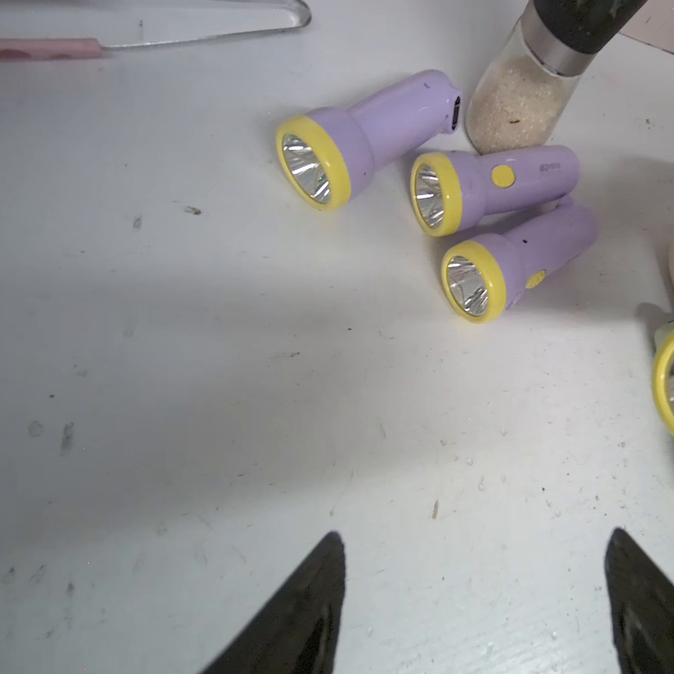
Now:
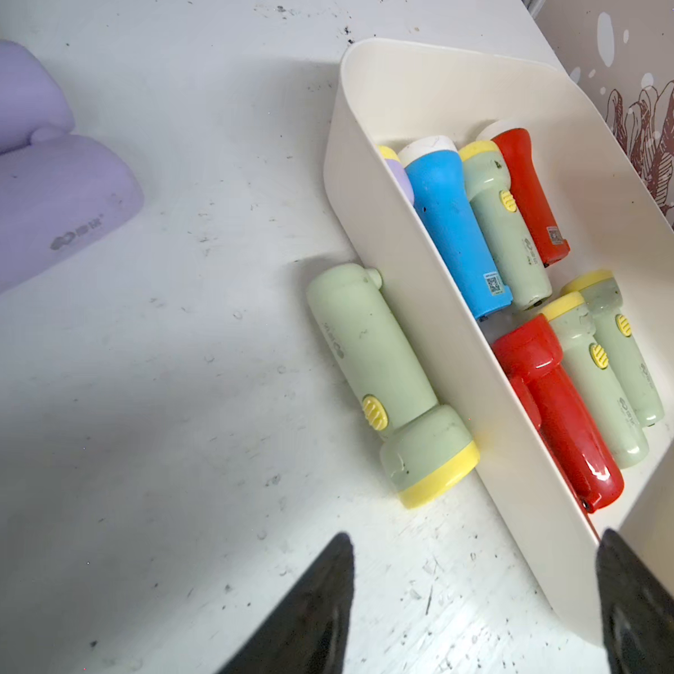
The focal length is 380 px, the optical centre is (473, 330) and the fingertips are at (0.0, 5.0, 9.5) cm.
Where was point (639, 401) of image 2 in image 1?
out of view
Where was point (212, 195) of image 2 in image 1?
[605, 246]
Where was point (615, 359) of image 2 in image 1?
out of view
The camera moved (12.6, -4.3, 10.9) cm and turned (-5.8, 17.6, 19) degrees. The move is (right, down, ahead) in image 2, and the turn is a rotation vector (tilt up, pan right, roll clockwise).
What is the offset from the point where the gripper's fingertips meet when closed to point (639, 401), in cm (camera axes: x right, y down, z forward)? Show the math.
In image 1: out of view, so can't triangulate
Depth by eye ≈ 28.8 cm
Right of the camera ≈ 12.7 cm
Down from the camera ≈ 5.1 cm
From the fingertips = (right, down, depth) − fingertips = (12.7, 5.1, 28.8) − (0.0, 5.0, 9.5) = (12.7, 0.1, 19.3) cm
Between the fingers? no
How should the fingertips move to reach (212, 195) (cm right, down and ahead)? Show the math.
In image 1: (605, 246)
Lens distortion: small
With the camera's turn undone = (605, 246) rotated by (5.8, -17.6, -19) degrees = (448, 190)
Disparity in x = 448 − 212 = 236 px
Pixels from centre = 448 − 473 = -25 px
Depth = (focal length × move right − pixels from centre × move ahead) ÷ disparity = (380 × 12.6 − (-25) × 10.9) ÷ 236 = (4788 − (-272.5)) ÷ 236 = 5060.5 ÷ 236 = 21.4 cm
Right of the camera ≈ -14.7 cm
Down from the camera ≈ -7.1 cm
From the fingertips = (right, down, depth) − fingertips = (-14.7, -7.1, 21.4) − (0.0, 5.0, 9.5) = (-14.7, -12.1, 11.9) cm
Between the fingers? no
